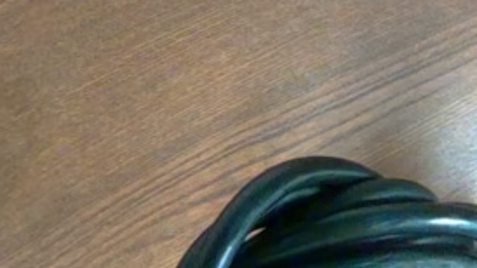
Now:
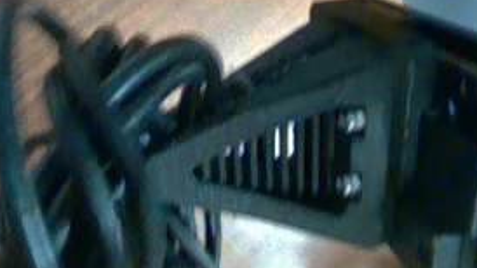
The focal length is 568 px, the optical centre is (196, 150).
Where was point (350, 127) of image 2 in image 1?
out of view
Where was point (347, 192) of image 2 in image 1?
out of view
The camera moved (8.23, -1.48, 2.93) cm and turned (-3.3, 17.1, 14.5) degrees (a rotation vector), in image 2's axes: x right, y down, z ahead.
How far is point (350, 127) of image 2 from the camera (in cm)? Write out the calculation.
Match in image 1: out of view, so can't triangulate
Estimated depth ≈ 16.3 cm
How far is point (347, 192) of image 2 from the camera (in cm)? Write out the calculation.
Match in image 1: out of view, so can't triangulate
Estimated depth ≈ 17.2 cm
